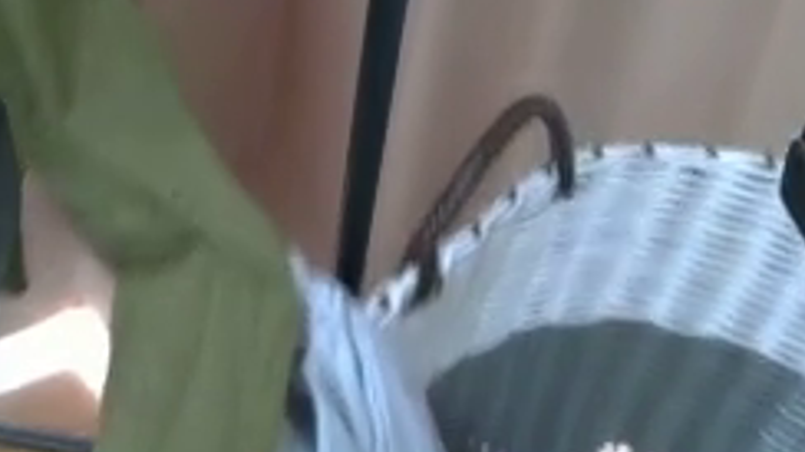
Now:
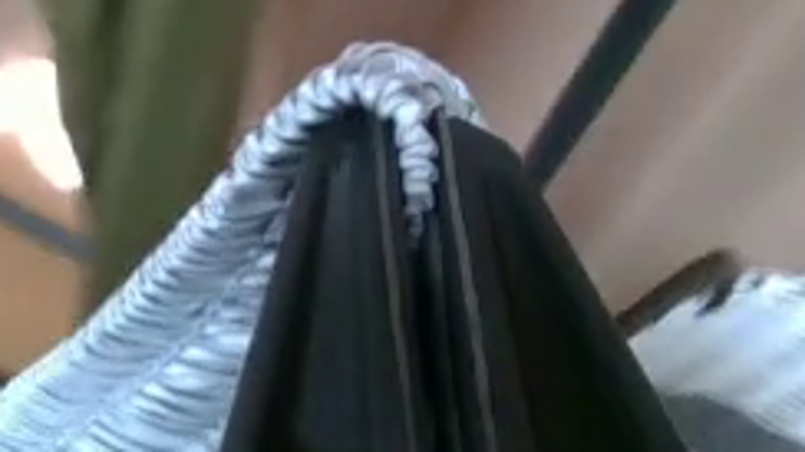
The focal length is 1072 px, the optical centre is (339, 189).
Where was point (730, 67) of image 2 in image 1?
[531, 43]
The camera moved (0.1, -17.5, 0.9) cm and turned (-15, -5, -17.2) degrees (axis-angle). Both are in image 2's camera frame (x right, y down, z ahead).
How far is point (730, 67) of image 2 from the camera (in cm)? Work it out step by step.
Same point in image 1: (531, 43)
Lens distortion: small
Corrected for the turn = (531, 43) rotated by (15, 5, 17.2) degrees = (727, -177)
Disparity in y = -177 - 67 = -244 px
Pixels from centre = -177 - 189 = -366 px
Depth = (focal length * move down - pixels from centre * move ahead) / disparity = (1072 * (-17.5) - (-366) * 0.9) / (-244) = (-18760 - (-329.4)) / (-244) = -18430.6 / (-244) = 75.5 cm
